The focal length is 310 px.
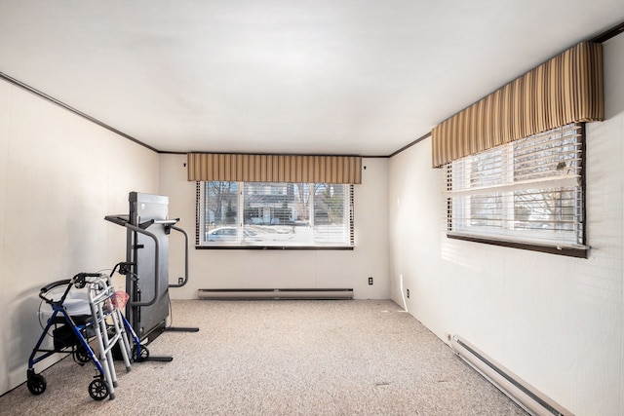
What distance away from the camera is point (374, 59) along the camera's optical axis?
204 centimetres

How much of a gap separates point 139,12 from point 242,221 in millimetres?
3825

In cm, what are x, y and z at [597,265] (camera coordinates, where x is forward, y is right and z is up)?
(179, 162, -33)

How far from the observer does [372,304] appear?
488cm

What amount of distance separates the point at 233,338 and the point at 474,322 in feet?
8.17

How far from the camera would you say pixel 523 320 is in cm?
234

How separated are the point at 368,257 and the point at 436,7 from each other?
4178mm

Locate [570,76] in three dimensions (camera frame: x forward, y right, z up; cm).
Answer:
(183, 151, 77)

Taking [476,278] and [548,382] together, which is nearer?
[548,382]

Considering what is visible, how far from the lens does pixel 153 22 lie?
1.66 m

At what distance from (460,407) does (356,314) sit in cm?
219

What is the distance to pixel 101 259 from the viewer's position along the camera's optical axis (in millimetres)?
3580

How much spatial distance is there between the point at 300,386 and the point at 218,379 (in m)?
0.70

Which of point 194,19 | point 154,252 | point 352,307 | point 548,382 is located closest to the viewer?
point 194,19

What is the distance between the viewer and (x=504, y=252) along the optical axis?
8.36 ft

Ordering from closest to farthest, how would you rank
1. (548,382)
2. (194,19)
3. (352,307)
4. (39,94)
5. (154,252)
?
(194,19) < (548,382) < (39,94) < (154,252) < (352,307)

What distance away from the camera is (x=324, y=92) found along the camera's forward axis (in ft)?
8.49

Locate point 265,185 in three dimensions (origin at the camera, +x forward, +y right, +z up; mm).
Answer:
(5227, -770, 373)

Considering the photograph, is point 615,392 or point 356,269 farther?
point 356,269

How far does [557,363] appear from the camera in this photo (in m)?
2.04

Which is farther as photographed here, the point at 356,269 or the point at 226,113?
the point at 356,269

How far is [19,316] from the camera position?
2504mm

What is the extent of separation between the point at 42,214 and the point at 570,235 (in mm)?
4083
